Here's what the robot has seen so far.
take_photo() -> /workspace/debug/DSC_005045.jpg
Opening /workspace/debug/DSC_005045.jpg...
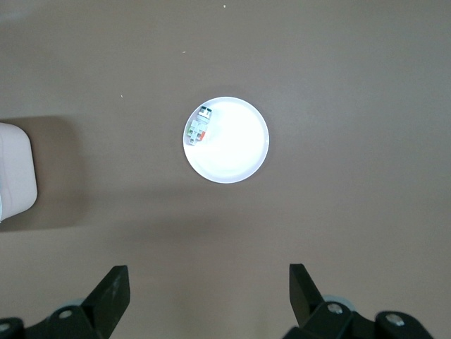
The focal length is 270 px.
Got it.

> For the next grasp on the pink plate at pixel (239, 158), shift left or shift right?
Right
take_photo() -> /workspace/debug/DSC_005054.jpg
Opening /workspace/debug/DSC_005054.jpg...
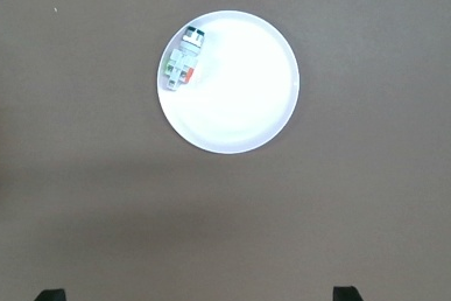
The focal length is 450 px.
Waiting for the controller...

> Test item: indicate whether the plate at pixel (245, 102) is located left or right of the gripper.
Right
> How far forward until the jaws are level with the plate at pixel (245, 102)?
Around 0.443 meters
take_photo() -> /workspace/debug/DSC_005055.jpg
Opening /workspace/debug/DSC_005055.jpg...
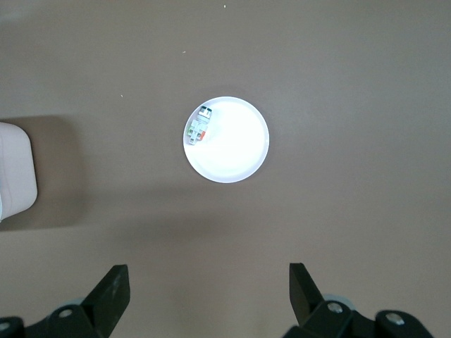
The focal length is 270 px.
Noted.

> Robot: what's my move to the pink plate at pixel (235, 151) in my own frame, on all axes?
Right 0.034 meters / up 0.049 meters / forward 0.443 meters
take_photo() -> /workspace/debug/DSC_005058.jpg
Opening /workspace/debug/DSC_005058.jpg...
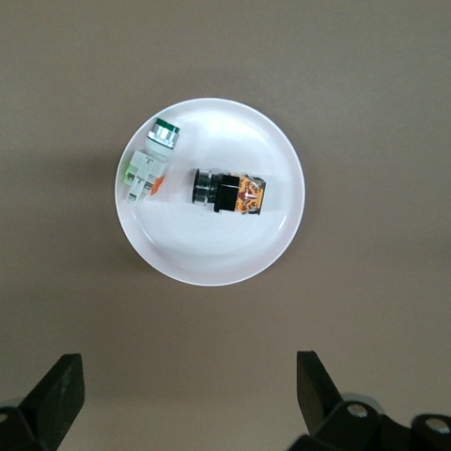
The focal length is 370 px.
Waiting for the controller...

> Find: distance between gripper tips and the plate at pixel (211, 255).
Around 0.221 meters
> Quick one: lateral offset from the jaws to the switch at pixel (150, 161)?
Left 0.044 meters
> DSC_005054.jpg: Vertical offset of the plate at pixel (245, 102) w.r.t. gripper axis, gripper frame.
Up 0.049 meters
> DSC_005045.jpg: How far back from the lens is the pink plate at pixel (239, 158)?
Around 0.600 meters
